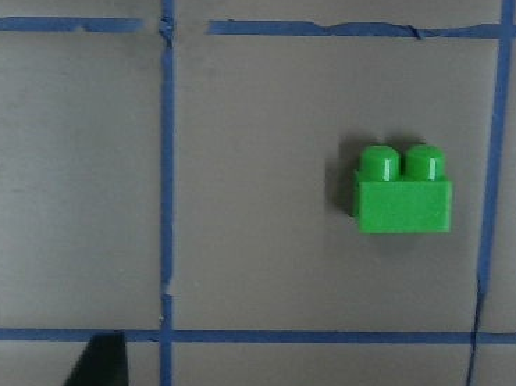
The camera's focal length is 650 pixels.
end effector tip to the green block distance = 29.6 cm
